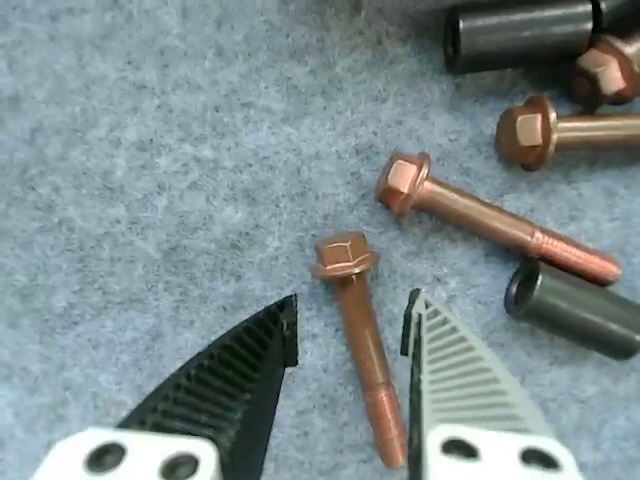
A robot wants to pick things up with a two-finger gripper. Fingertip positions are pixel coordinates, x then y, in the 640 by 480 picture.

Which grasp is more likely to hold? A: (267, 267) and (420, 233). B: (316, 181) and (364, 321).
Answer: B

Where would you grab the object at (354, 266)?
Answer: [[312, 154], [372, 345]]

